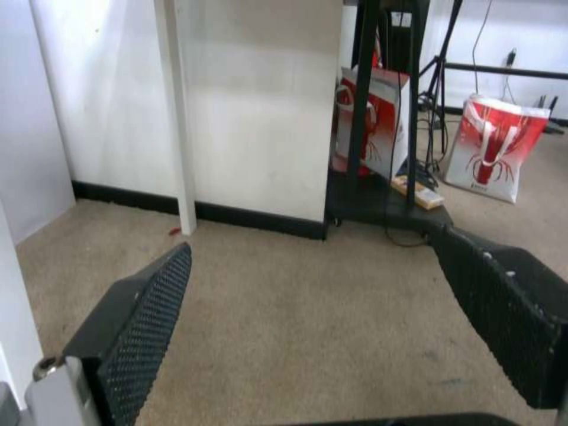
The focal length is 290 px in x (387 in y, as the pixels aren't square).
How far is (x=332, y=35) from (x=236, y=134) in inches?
13.08

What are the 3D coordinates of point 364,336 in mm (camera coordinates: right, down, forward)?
(175, 198, 650)

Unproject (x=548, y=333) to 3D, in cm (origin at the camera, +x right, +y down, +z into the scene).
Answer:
(5.9, 1.9, 6.5)

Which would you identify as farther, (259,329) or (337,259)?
(337,259)

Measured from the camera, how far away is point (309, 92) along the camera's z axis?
0.776 m

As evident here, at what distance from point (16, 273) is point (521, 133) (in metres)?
1.550

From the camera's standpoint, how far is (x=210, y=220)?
959 mm

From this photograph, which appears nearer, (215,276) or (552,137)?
(215,276)

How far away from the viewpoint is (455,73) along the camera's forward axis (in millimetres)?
2496

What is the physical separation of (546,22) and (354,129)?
2.485 metres

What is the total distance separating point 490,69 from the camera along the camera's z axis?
7.494ft

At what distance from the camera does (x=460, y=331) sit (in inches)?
26.86

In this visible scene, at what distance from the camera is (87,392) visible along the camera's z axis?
6.6 cm

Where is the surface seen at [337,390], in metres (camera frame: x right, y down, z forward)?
(0.097, 0.243, 0.549)

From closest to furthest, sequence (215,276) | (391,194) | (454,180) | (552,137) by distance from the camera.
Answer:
(215,276)
(391,194)
(454,180)
(552,137)

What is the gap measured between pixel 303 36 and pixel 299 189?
0.319 metres

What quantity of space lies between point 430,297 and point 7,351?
85.4 centimetres

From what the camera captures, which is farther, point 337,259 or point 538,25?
point 538,25

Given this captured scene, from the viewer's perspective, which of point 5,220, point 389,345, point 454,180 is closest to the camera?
point 5,220

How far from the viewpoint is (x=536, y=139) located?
1146 millimetres

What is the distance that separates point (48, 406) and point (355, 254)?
0.863 meters

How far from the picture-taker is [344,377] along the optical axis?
1.877ft

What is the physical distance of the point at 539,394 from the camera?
7.0 cm
